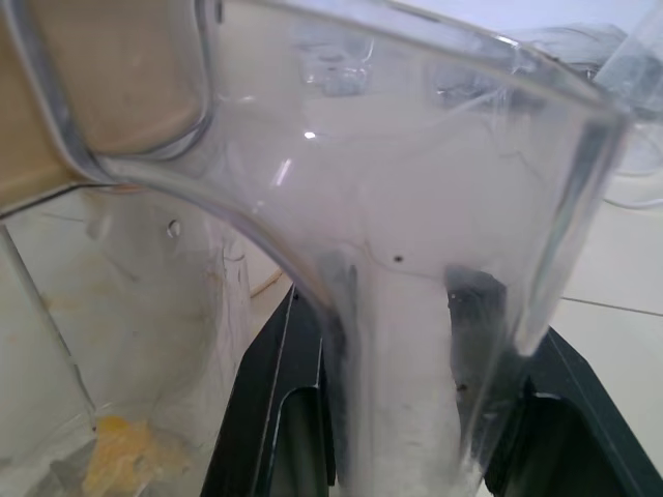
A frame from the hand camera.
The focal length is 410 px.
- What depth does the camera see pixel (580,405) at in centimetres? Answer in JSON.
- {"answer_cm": 6.1}
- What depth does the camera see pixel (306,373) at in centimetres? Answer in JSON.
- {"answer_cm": 6.3}
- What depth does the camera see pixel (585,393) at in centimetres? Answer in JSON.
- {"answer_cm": 6.3}
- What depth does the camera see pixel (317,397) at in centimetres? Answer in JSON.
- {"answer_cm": 6.2}
